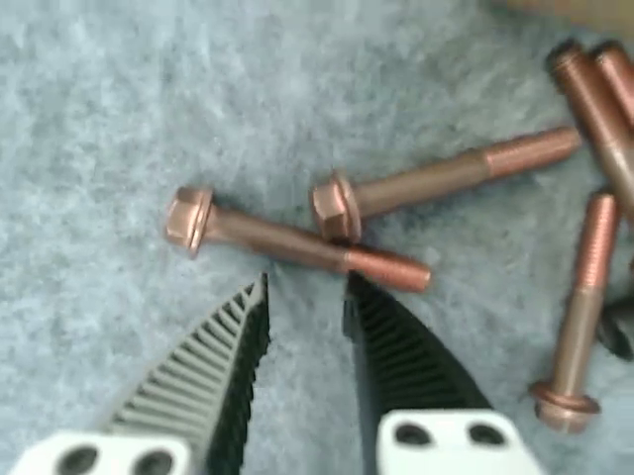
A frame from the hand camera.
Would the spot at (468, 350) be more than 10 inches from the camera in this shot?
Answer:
No.
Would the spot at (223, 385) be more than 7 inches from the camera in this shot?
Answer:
No.
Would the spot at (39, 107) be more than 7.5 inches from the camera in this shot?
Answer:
No.
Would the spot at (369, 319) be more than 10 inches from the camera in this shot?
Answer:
No.
